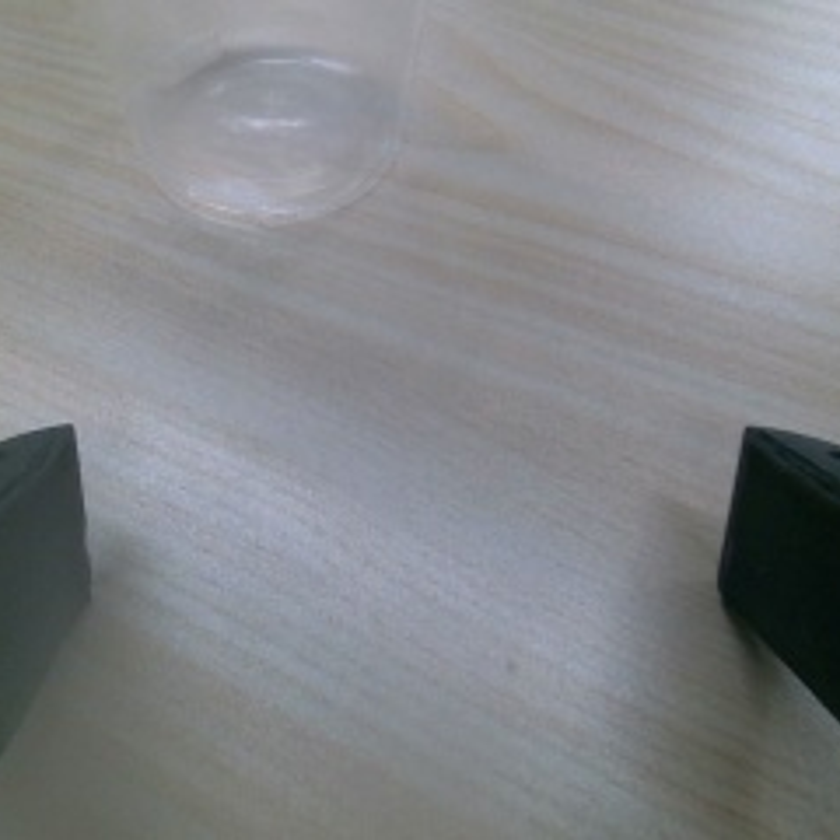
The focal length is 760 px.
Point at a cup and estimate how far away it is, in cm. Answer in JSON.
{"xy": [260, 78], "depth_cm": 15.3}
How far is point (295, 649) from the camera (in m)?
0.10
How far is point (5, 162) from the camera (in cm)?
14.3
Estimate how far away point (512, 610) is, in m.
0.10
